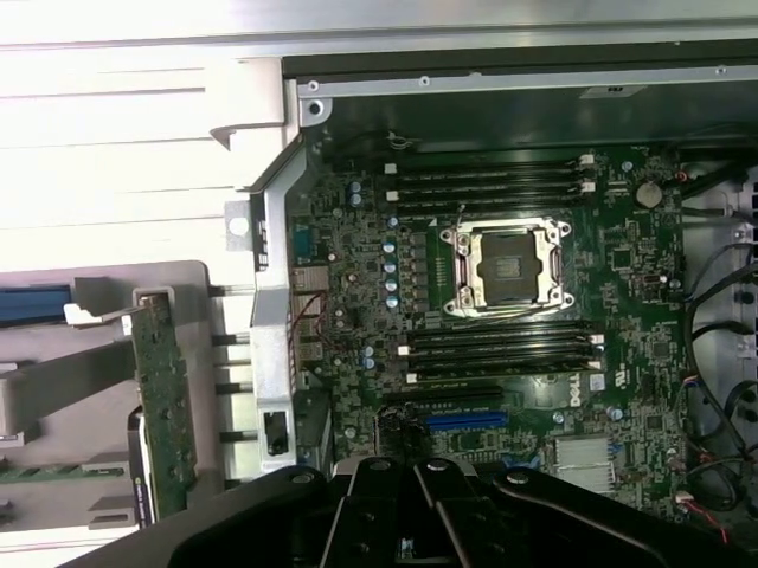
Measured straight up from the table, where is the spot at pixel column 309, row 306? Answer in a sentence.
Its height is 4.7 centimeters.
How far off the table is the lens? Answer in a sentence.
It's 37.6 centimeters up.
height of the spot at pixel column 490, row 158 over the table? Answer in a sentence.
Its height is 1.8 centimeters.
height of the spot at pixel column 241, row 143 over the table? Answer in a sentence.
It's 16.4 centimeters up.
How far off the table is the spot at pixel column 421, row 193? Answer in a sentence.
Its height is 2.1 centimeters.
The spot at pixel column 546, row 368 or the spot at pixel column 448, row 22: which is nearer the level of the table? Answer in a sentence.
It's the spot at pixel column 448, row 22.
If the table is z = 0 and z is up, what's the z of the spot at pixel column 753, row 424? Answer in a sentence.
Its height is 4.1 centimeters.
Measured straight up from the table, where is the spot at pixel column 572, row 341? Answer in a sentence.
It's 2.0 centimeters up.
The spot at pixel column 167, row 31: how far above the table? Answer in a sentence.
It's 0.0 centimeters up.
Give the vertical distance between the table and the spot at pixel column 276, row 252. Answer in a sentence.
Its height is 15.2 centimeters.
